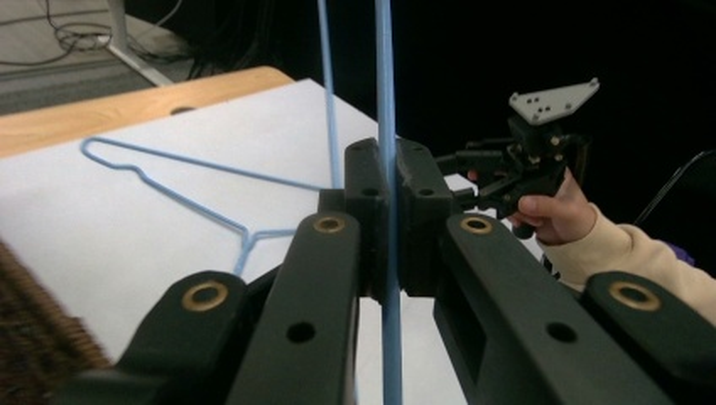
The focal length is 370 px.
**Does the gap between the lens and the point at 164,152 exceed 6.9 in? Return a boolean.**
True

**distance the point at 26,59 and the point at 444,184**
About 202.2 cm

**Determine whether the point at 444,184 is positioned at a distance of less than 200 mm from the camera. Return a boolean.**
True

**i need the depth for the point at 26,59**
About 147.4 cm

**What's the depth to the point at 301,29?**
About 137.8 cm

